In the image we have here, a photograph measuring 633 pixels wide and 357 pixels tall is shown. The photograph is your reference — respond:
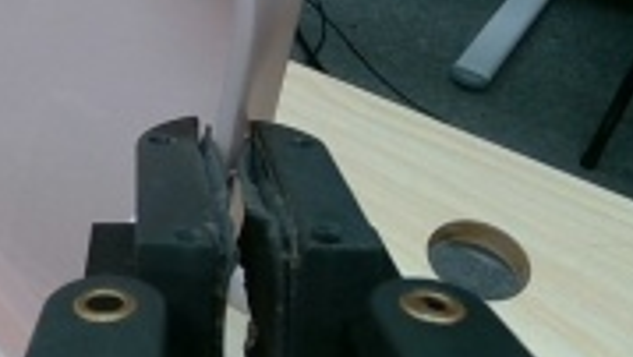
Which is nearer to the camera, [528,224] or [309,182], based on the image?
[309,182]

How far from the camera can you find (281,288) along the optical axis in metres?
0.081

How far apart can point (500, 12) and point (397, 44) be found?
22.1 cm

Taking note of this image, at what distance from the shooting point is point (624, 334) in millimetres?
394

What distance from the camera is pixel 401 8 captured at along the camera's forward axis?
5.445ft

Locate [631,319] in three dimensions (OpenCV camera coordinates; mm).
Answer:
(143, 65, 401)

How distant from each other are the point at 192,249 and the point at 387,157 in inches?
15.07

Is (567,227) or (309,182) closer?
(309,182)

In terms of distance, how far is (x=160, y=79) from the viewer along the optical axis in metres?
0.162

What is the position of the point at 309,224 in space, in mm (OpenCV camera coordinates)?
(-1, 5, 82)

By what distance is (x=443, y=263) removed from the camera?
0.418 m

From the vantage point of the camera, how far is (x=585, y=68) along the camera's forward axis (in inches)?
62.32

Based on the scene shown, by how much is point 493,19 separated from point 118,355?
5.311 ft

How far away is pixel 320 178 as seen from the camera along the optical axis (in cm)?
9.3

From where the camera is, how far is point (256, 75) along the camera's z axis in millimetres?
113

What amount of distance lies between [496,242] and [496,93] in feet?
3.656

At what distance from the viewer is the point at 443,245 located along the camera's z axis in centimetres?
42.8

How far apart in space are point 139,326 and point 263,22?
5.3 centimetres

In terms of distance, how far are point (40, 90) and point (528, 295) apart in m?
0.288

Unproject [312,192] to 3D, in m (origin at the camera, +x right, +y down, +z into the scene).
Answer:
(-0.001, 0.002, 0.090)
